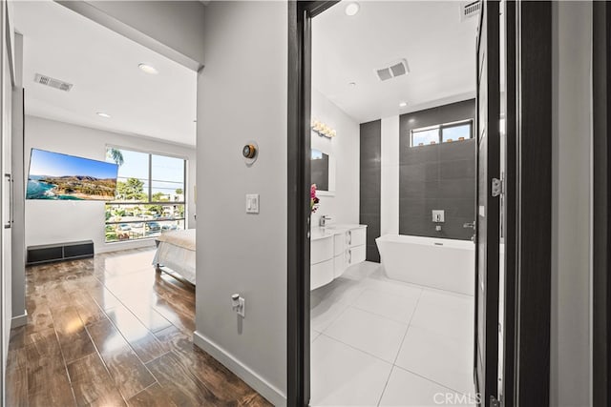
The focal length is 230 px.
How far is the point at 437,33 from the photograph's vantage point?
6.96 feet

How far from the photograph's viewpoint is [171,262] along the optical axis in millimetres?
3254

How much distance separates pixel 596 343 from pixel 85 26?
3.53 m

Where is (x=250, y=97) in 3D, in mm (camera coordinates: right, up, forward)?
(-340, 656, 1398)

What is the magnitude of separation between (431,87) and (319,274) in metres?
2.94

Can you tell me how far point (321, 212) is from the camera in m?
3.21

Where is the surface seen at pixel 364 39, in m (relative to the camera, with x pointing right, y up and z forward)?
(0.57, 1.59, 2.19)

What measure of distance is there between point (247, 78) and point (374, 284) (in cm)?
287

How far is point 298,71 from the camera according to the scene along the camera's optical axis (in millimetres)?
1170

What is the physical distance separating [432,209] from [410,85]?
1954mm

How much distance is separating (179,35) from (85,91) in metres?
2.82

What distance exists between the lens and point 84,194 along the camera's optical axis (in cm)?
460

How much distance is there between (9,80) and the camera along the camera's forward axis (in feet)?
5.36

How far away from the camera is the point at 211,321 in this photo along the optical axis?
1.66 meters

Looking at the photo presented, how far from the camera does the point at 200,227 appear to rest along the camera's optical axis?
1754mm

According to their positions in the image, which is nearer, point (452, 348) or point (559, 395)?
point (559, 395)

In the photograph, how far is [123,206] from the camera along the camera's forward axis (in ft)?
17.6

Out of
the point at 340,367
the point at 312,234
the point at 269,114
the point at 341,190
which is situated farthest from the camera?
the point at 341,190

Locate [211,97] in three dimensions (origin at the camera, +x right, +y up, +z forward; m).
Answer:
(-0.68, 0.77, 1.64)

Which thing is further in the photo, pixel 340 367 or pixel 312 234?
pixel 312 234

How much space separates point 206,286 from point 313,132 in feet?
7.54

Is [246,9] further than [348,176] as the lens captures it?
No

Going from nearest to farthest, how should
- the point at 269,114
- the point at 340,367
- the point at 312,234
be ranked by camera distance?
1. the point at 269,114
2. the point at 340,367
3. the point at 312,234
